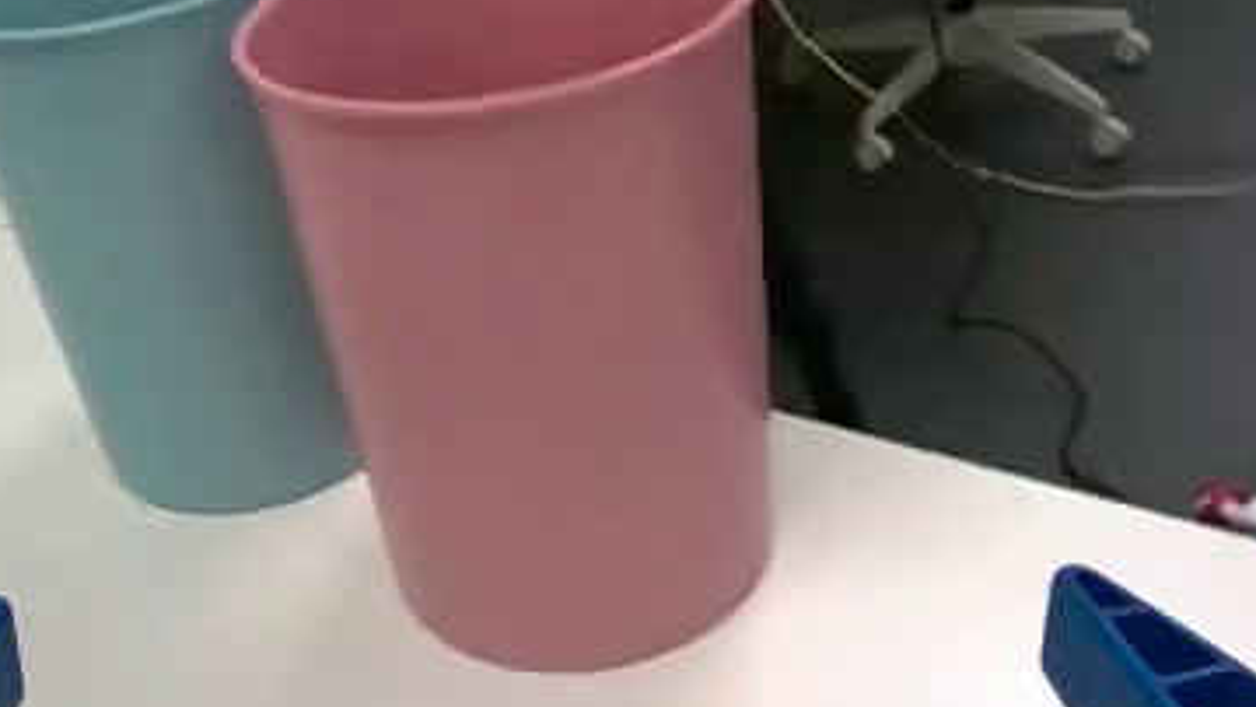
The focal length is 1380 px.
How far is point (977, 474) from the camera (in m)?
0.534
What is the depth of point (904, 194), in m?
2.399
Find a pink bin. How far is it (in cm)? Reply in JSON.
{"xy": [530, 218], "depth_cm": 38.1}
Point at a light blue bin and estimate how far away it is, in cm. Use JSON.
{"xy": [110, 103], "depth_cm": 47.9}
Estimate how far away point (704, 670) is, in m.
0.470
